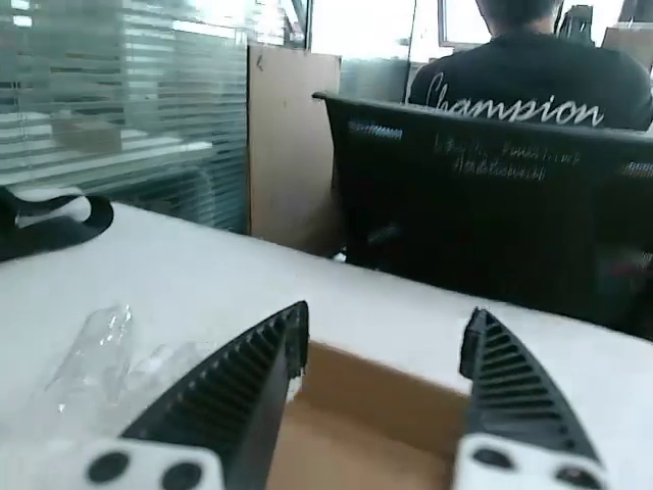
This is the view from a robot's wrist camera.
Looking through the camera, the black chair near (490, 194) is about 51.9 cm away.
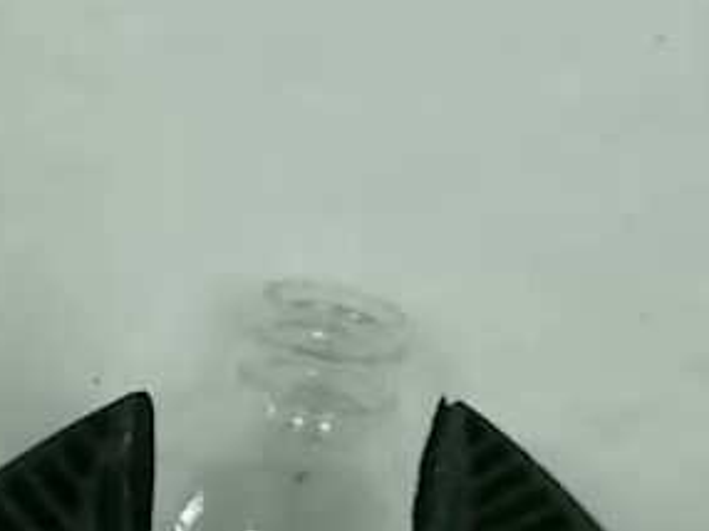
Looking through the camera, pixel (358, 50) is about 15.7 cm away.
